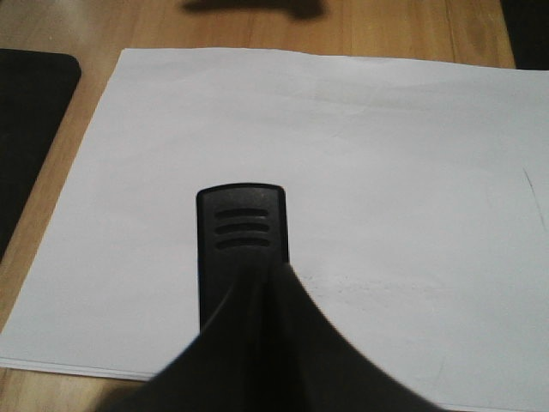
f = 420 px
1. Pixel (x=469, y=327) or pixel (x=155, y=198), which one's closer?
pixel (x=469, y=327)
2. Compute the depth of pixel (x=245, y=106) in camera coordinates. Measure in centimeters. No need to be exact. Number only.
28
3. What's the z-distance of pixel (x=146, y=160) from the camera? Measure in centimeters. No need to be exact. Number only.
26
4. From the camera, how far is pixel (x=33, y=80)? Measure in centimeters. No need to be exact. Number only.
30
5. Camera-to-pixel (x=98, y=140) range? Measure in centimeters. No need to be exact. Number only.
28
6. Depth to pixel (x=318, y=148), please. Measure in centimeters. No need to be exact. Number only.
26
7. Quick check: how far is pixel (x=98, y=140) from pixel (x=469, y=327)? Measure in centimeters. No need to be exact. Number only.
24
